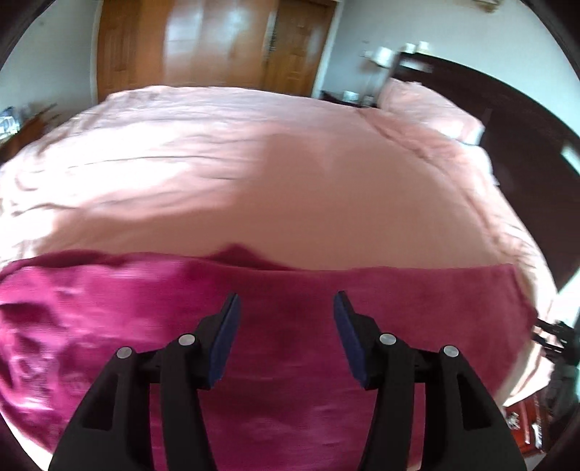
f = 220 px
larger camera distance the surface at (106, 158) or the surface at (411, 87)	The surface at (411, 87)
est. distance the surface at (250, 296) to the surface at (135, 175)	0.294 meters
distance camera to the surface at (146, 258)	0.184 meters
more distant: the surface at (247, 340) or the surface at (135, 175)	The surface at (135, 175)
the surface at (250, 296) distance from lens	0.193 meters
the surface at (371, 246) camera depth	0.291 meters
